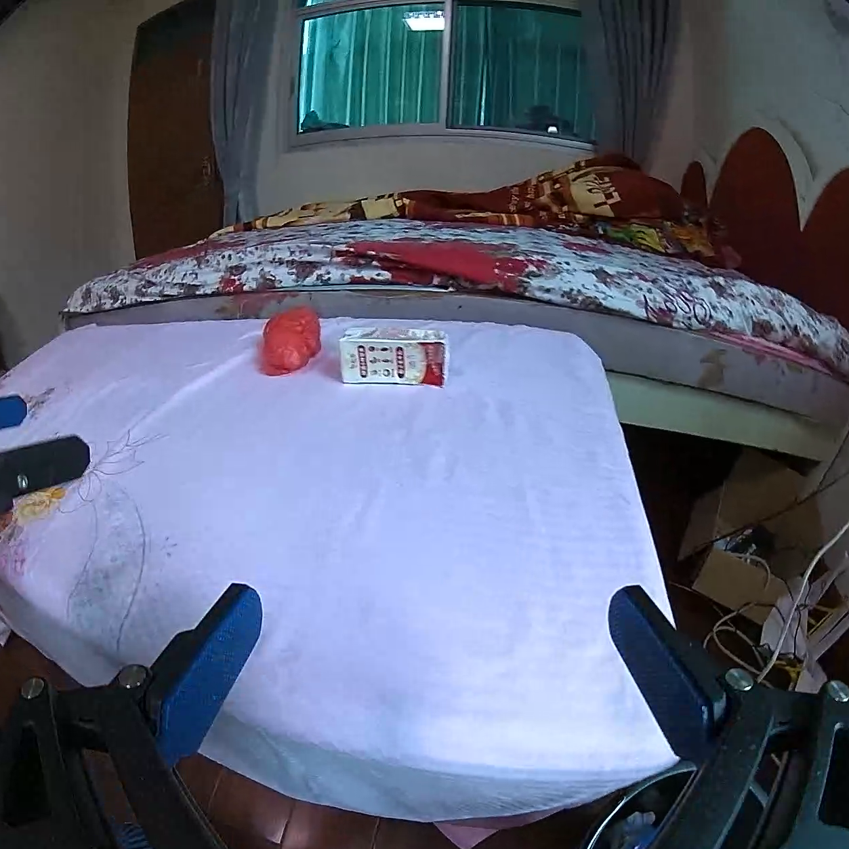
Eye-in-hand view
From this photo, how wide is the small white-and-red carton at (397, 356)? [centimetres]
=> 5.7
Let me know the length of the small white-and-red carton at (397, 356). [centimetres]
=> 11.0
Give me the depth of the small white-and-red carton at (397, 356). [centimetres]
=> 40.5
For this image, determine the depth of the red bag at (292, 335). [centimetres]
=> 44.3
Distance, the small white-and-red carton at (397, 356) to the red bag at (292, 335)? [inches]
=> 5.5
